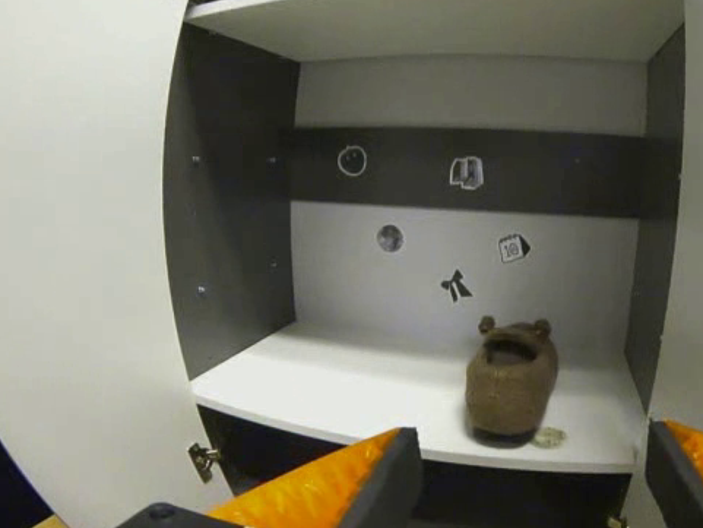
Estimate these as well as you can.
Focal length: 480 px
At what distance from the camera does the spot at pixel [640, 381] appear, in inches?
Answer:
16.6in
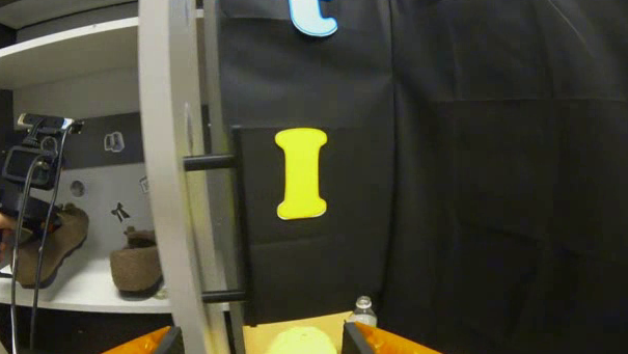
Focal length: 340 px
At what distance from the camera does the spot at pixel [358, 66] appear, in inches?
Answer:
43.6in
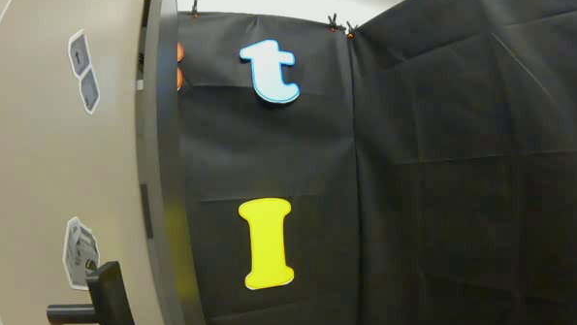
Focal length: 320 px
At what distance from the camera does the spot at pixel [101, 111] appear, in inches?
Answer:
8.8in
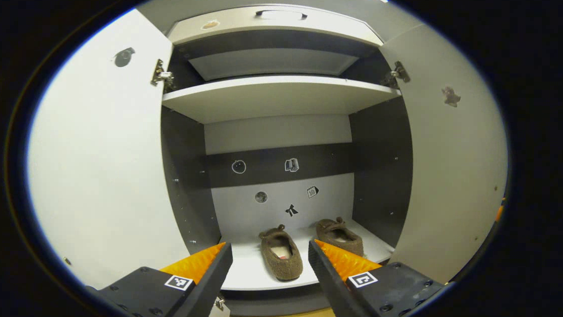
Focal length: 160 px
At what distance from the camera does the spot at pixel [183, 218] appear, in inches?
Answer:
10.0in
